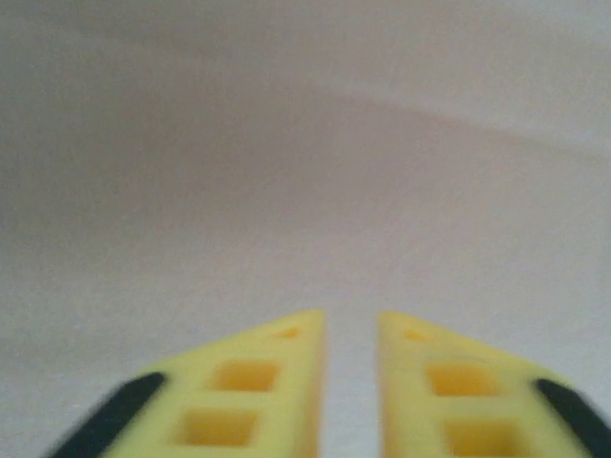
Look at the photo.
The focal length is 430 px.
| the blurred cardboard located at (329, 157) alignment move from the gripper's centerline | Left 1.0 cm and up 0.3 cm |
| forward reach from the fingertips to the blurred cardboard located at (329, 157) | 8.7 cm |
